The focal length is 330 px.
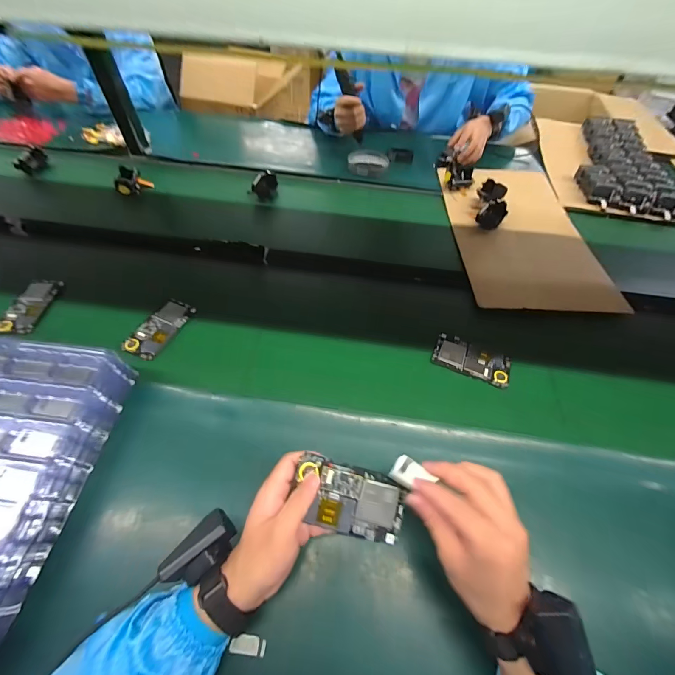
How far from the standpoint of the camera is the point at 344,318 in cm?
69.2

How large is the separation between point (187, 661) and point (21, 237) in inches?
34.17

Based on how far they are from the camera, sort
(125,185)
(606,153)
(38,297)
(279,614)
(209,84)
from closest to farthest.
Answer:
1. (279,614)
2. (38,297)
3. (125,185)
4. (606,153)
5. (209,84)

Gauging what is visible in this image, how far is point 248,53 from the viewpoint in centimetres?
110.1

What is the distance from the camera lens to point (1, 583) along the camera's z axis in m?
0.325

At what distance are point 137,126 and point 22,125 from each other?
464mm

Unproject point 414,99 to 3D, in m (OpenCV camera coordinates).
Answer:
(0.241, -0.741, 1.014)

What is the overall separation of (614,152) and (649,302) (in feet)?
1.476

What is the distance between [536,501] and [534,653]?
0.787ft

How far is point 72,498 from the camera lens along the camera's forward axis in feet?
1.332

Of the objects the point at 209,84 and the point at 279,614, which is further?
the point at 209,84

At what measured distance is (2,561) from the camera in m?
0.324

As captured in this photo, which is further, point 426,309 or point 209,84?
point 209,84

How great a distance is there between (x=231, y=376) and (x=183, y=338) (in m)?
0.107

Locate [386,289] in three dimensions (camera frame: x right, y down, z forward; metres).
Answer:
(0.103, -0.100, 0.680)

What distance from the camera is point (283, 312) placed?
65.7 centimetres

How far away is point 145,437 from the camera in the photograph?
0.491 metres

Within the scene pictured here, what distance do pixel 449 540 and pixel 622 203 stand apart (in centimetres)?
94.2

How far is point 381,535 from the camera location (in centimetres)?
34.9

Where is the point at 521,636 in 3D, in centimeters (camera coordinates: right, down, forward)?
(15.4, 25.2, 27.4)

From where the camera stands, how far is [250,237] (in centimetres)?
87.7

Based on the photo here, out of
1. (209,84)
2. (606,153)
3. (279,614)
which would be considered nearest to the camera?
(279,614)

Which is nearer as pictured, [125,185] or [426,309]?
[426,309]
